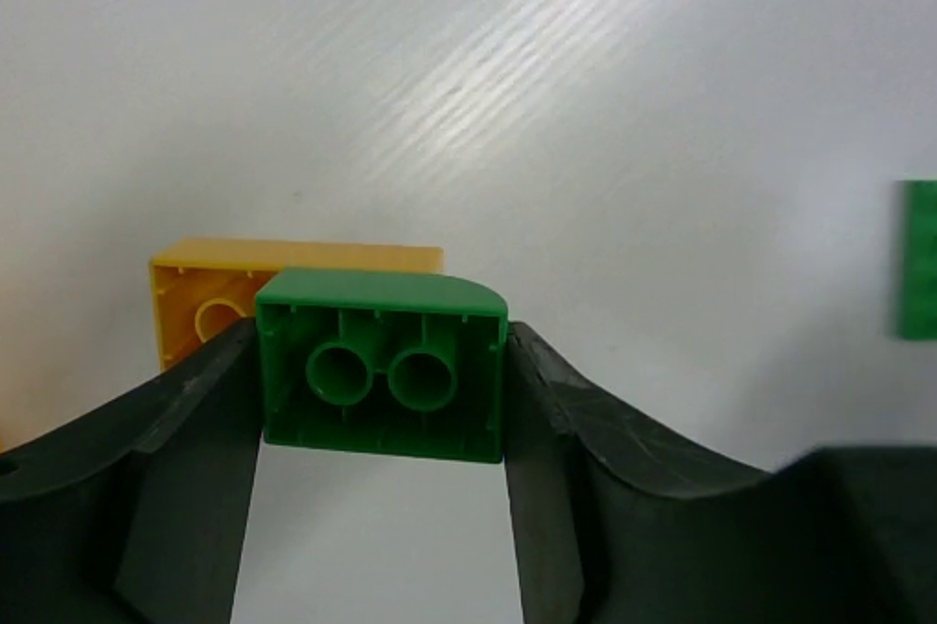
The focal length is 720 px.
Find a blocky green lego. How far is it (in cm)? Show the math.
Pixel: (380, 361)
Endpoints: (262, 357), (501, 370)
Apparent size = √((501 - 262)² + (370 - 357)²) = 239 px
Actual size ≈ 4.5 cm
Depth = focal length · actual size / apparent size = 720 · 4.5 / 239 = 13.6 cm
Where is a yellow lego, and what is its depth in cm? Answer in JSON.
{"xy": [208, 278], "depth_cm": 17.5}
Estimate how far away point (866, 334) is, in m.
0.30
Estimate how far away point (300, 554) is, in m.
0.28
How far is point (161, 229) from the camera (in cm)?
26.3
